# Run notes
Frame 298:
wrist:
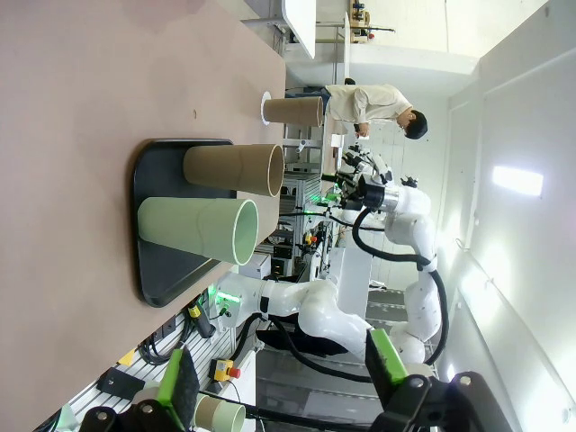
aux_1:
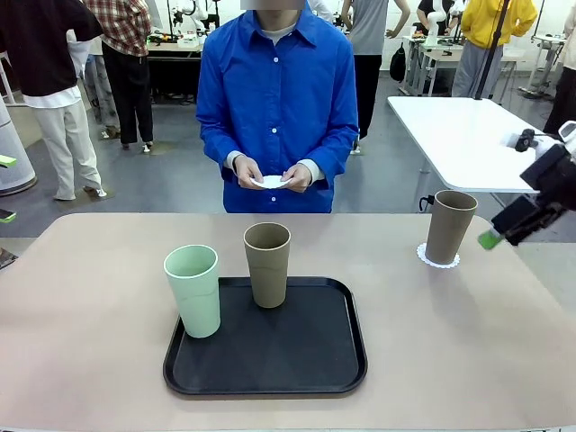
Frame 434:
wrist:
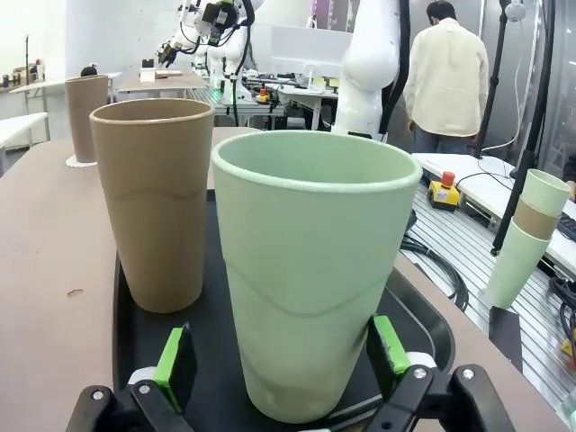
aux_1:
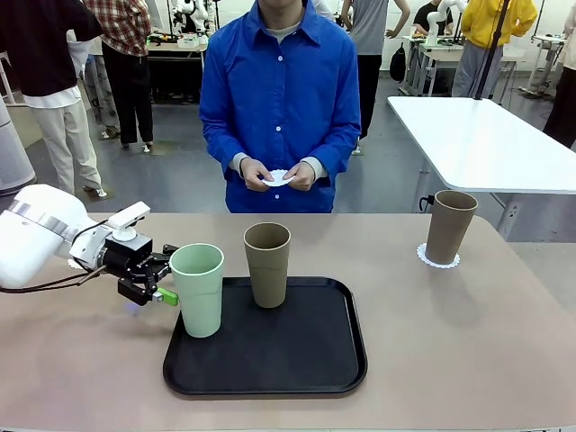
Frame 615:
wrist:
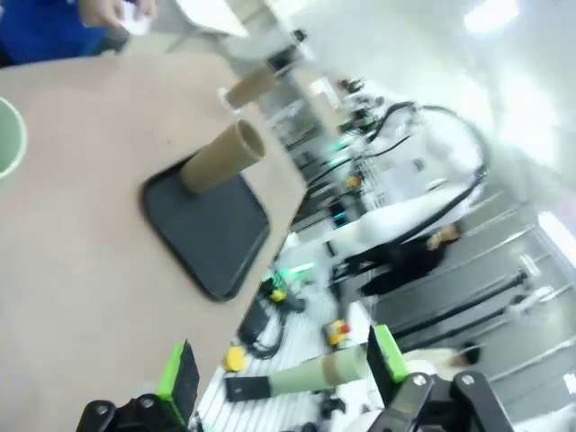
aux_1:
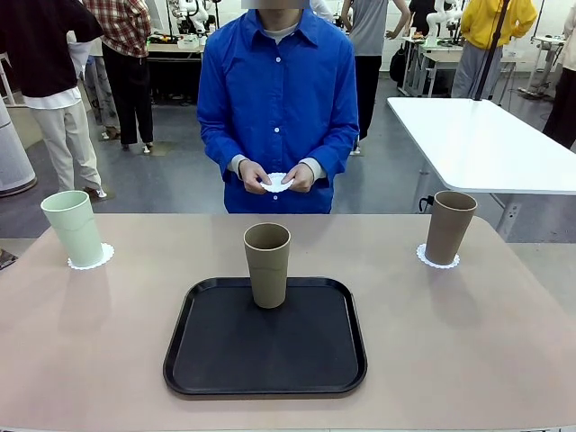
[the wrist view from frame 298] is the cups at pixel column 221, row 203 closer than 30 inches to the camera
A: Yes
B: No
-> A
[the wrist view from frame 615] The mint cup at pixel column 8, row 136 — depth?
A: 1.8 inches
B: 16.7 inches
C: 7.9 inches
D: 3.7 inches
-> C
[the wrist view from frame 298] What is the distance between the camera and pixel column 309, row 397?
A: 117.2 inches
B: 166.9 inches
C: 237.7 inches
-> A
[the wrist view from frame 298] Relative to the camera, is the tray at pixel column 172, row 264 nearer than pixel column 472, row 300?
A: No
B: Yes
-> B
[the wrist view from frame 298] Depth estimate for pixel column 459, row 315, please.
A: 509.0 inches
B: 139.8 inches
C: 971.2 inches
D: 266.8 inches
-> B
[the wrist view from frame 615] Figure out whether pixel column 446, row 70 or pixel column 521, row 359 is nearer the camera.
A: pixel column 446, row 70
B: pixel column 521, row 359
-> B
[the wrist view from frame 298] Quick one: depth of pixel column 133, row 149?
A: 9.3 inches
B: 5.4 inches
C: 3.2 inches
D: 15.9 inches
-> D
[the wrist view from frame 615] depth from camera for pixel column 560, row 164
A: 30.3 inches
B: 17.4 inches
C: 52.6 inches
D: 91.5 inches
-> D
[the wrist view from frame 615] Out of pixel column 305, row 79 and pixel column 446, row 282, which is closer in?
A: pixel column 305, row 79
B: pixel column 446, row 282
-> A
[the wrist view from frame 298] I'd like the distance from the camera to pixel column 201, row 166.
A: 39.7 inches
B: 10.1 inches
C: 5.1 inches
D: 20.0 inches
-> D
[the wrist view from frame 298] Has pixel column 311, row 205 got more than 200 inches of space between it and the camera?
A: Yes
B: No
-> B
